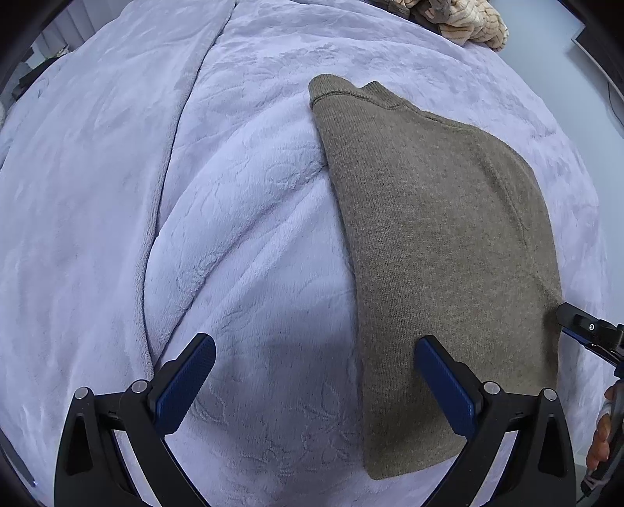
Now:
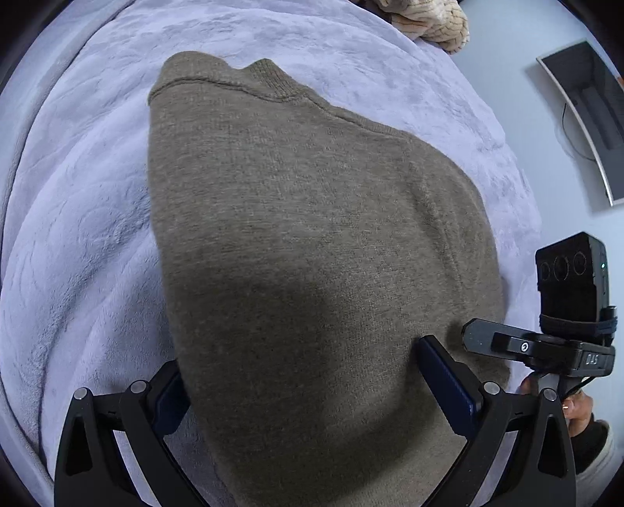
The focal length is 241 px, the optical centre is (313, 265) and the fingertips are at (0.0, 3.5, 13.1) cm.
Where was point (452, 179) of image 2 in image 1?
[507, 156]
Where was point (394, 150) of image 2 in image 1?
[466, 138]
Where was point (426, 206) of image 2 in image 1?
[491, 172]
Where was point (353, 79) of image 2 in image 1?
[427, 89]
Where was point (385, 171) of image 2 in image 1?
[462, 151]
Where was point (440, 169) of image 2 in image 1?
[498, 149]
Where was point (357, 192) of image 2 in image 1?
[447, 161]
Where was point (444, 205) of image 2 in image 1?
[503, 172]
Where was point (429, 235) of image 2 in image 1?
[495, 190]
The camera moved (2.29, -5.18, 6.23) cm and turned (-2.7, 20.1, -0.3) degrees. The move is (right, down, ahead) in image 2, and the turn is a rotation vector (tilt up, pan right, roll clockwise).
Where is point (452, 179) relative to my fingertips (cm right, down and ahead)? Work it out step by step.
Same point in image 1: (507, 156)
Lens distortion: too large to triangulate
Depth by eye ≈ 15.9 cm
Right of the camera ≈ 11.1 cm
Down from the camera ≈ -6.8 cm
From the fingertips = (right, down, depth) − fingertips = (11.1, -6.8, 15.9) − (0.0, 3.5, 13.1) = (11.1, -10.3, 2.8) cm
If I closed now, would that point be between the fingertips? no
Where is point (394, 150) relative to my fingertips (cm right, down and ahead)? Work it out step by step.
Same point in image 1: (466, 138)
Lens distortion: too large to triangulate
Depth by eye ≈ 13.8 cm
Right of the camera ≈ 5.3 cm
Down from the camera ≈ -7.5 cm
From the fingertips = (right, down, depth) − fingertips = (5.3, -7.5, 13.8) − (0.0, 3.5, 13.1) = (5.3, -11.0, 0.7) cm
If I closed now, would that point be between the fingertips? no
